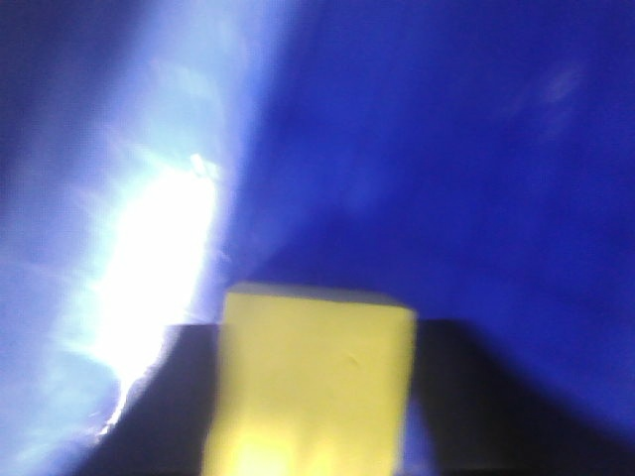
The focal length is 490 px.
(1) Give me the range from the camera to the surface at (445, 241). Answer in inches. Just the number.
Solution: 6.9
(2) Has the surface at (586, 268) got more than 4 inches of space between it and the camera? True or false?
Solution: True
(3) The surface at (416, 273) or the surface at (182, 394): which one is farther away from the camera?
Solution: surface at (416, 273)
(4) What is the direct line distance between the surface at (431, 452) and the surface at (358, 161) in inches? Just the number.
Solution: 4.3
(5) Estimate the distance that separates the surface at (586, 268) and the surface at (182, 394). Answer in inches. Just the number.
Solution: 5.9
(6) If you measured from the camera, would the surface at (431, 452) or the surface at (562, 364) be closer?
Solution: surface at (431, 452)
(7) How far is the surface at (358, 161) from me, looking through this camera in inches? Just the number.
Solution: 7.0
